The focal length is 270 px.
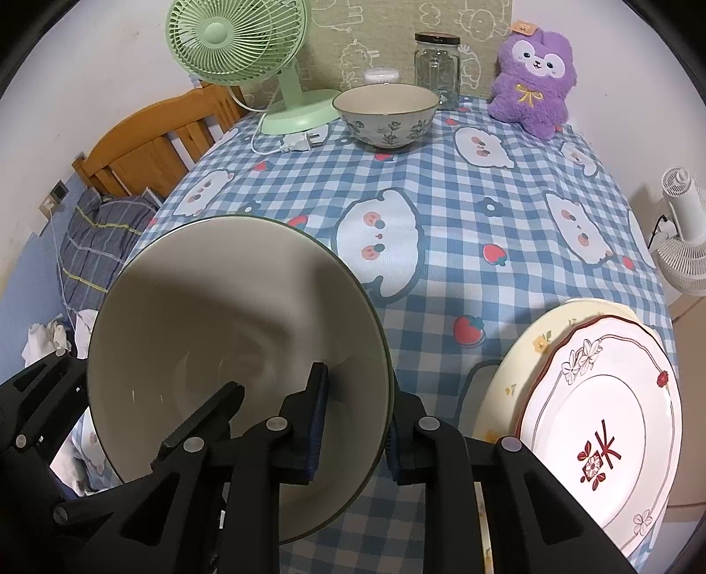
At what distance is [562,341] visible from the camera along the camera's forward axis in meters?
0.114

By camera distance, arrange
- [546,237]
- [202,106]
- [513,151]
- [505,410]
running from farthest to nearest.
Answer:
[202,106]
[513,151]
[546,237]
[505,410]

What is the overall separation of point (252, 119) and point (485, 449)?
599mm

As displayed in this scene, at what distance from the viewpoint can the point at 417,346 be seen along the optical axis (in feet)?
0.600

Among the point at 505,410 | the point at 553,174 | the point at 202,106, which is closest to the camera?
the point at 505,410

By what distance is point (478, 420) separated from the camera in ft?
0.371

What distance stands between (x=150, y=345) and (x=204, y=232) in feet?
0.197

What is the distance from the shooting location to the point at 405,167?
270 millimetres

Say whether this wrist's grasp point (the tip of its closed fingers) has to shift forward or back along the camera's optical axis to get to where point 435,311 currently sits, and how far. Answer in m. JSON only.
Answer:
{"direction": "forward", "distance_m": 0.064}

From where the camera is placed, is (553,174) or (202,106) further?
(202,106)

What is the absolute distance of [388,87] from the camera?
10.97 inches

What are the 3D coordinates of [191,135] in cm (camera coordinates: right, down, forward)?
(-42.6, -44.6, 52.8)

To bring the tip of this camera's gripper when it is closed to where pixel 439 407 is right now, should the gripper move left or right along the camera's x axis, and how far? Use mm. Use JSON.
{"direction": "right", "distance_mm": 56}

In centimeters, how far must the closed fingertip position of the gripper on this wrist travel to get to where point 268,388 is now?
4.3

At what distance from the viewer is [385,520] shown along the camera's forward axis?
130mm

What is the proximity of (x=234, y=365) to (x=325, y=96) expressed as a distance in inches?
18.83

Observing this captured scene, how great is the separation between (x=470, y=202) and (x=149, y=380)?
29.2 centimetres

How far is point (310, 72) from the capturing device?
1.308 feet

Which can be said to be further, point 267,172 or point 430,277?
point 267,172

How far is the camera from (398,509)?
0.133m

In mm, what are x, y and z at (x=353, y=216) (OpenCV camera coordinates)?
(2, -81, 248)

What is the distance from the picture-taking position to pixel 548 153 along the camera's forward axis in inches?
10.35

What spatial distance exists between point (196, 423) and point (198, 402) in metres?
0.038

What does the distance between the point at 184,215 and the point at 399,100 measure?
12.83 inches

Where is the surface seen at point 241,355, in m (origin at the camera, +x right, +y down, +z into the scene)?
(-0.056, 0.027, 0.129)

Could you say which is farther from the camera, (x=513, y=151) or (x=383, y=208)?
(x=513, y=151)

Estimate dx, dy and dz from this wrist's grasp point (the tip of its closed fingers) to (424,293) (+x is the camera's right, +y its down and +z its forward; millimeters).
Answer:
(54, -44, 72)
